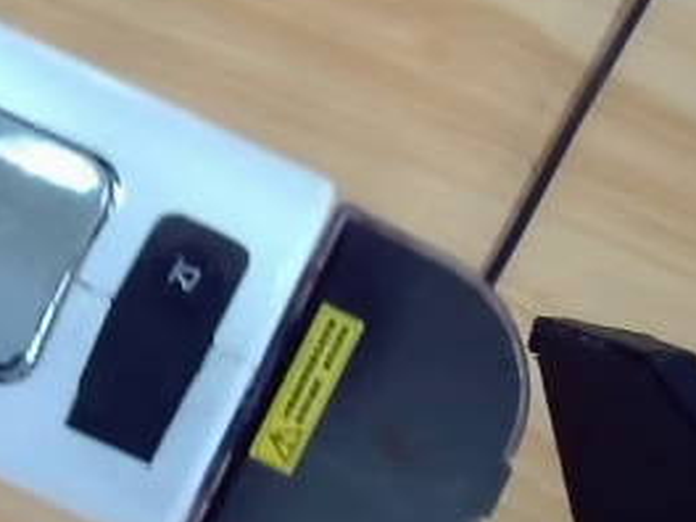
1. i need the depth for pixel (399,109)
Approx. 399 millimeters.
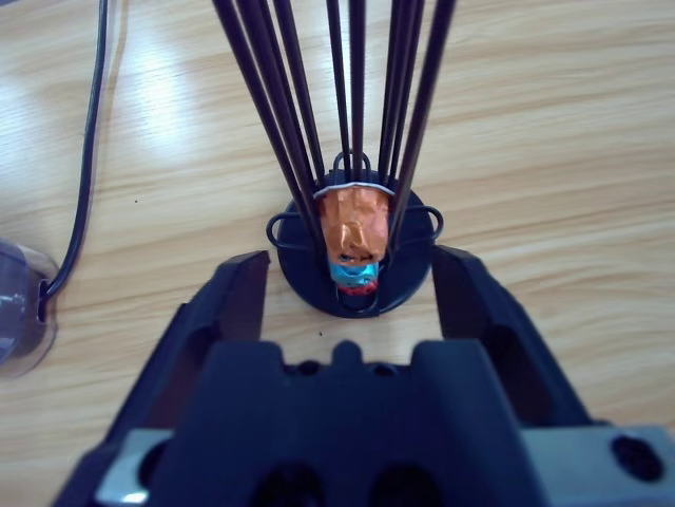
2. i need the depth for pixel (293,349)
Approx. 207 millimeters.
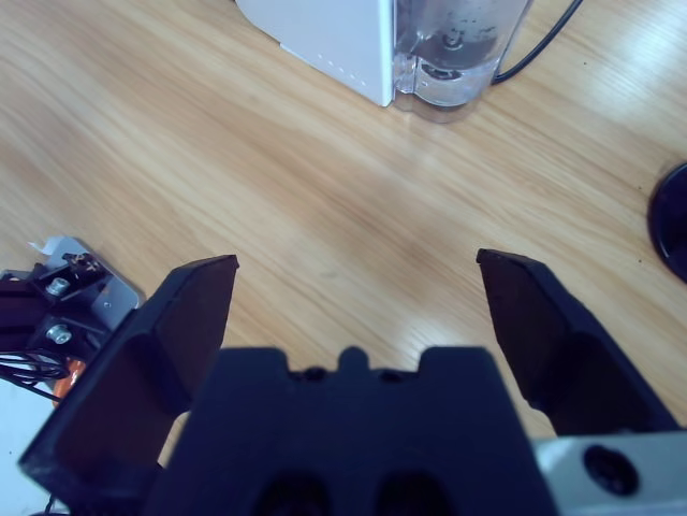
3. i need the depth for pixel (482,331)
Approx. 261 millimeters.
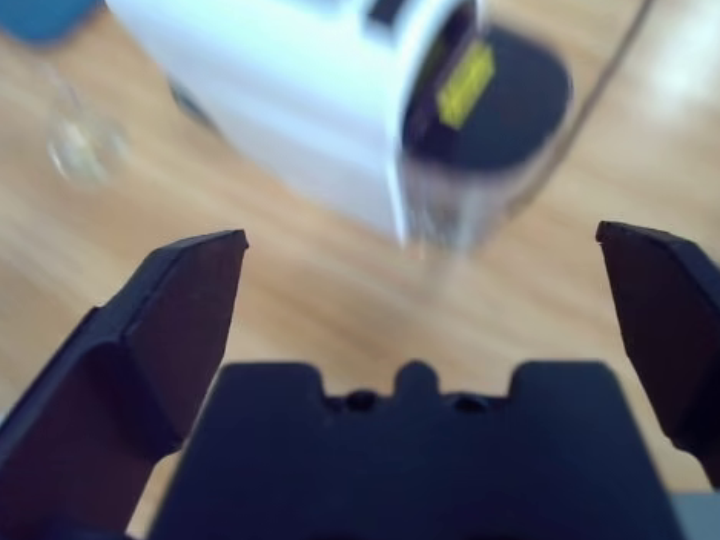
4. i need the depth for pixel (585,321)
Approx. 361 millimeters.
